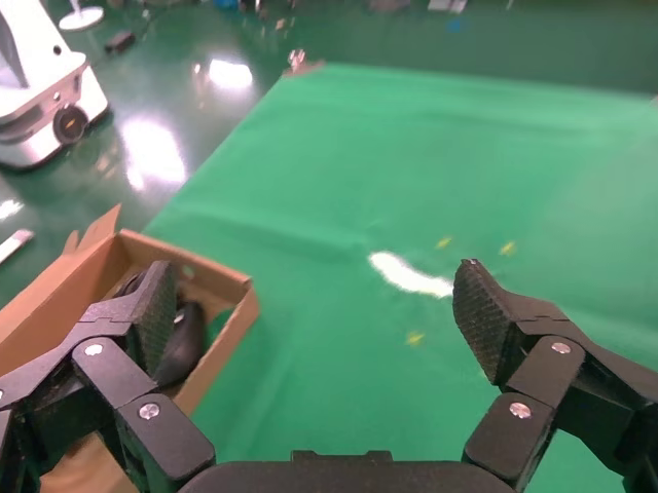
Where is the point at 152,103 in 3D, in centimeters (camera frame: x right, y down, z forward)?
(-94.5, -76.8, 231.9)

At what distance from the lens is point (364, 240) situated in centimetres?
50.5

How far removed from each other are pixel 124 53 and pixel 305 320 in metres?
2.947

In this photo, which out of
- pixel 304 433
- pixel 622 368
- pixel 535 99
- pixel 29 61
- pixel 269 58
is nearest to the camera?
pixel 622 368

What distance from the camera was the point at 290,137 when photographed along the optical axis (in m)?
0.645

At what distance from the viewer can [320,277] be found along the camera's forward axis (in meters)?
0.475

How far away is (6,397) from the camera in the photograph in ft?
0.290

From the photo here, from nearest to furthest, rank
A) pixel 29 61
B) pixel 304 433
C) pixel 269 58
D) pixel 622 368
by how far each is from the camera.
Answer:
1. pixel 622 368
2. pixel 304 433
3. pixel 29 61
4. pixel 269 58

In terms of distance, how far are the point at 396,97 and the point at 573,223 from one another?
0.320 meters

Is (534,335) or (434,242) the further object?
(434,242)

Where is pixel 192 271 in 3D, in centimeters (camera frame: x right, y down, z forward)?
(-13.8, 2.5, 44.0)

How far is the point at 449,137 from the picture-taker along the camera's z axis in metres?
0.618

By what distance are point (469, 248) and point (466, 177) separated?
114mm

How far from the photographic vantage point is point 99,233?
50.5 cm

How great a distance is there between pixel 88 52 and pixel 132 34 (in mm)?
324

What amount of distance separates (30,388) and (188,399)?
0.301 m

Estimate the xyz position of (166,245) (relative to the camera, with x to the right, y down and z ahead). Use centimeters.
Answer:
(-16.5, -0.1, 43.9)

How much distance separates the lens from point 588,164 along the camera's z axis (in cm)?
56.6

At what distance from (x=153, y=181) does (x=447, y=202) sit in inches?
64.34

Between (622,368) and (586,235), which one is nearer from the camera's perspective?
(622,368)

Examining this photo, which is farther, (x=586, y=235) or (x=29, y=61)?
(x=29, y=61)

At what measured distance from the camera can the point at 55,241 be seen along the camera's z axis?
1652 mm

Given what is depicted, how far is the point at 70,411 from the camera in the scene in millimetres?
97
